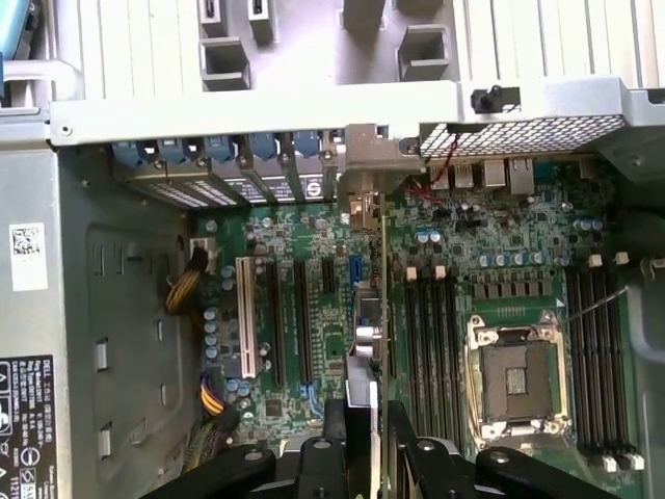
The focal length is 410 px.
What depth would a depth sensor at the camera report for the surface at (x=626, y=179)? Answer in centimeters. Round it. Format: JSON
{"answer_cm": 30}

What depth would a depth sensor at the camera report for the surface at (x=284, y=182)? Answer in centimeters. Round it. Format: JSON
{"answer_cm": 24}

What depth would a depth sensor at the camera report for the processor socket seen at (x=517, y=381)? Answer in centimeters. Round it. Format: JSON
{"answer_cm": 31}

